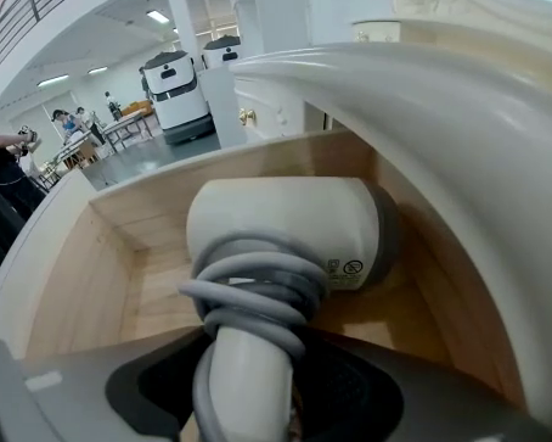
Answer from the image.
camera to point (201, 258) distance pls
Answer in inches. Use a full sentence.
Looking through the camera, point (201, 258) is about 3.5 in away.
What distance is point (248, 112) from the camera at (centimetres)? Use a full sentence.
Seen from the camera, point (248, 112) lies at a depth of 31.7 cm.
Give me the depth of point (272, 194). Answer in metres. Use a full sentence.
From the viewpoint of this photo, point (272, 194) is 0.100 m away.
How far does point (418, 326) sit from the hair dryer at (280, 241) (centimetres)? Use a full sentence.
From the hair dryer at (280, 241) to point (418, 326) it is 13.1 cm.
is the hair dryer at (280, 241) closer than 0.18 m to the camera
yes
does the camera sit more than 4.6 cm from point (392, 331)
yes
